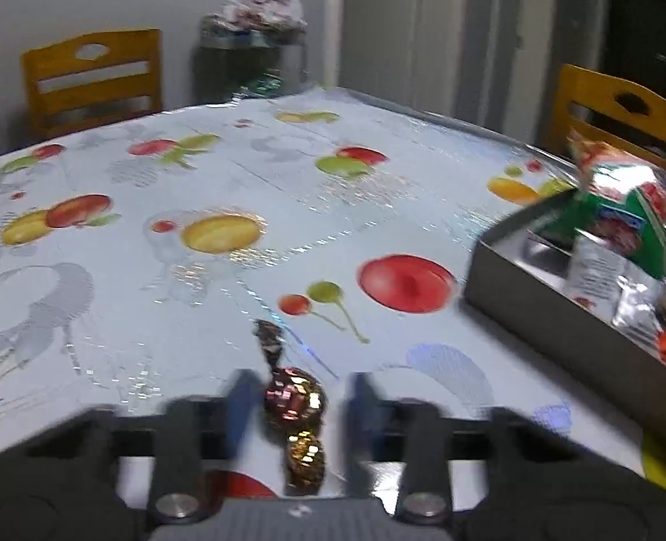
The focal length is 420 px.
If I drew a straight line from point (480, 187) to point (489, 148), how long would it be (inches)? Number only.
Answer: 3.8
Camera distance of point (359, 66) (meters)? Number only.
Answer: 2.508
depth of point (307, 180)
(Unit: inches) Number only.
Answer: 14.2
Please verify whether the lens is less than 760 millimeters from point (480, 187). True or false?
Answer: true
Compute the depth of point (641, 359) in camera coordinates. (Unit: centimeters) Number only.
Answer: 15.1
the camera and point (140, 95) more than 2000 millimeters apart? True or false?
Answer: false
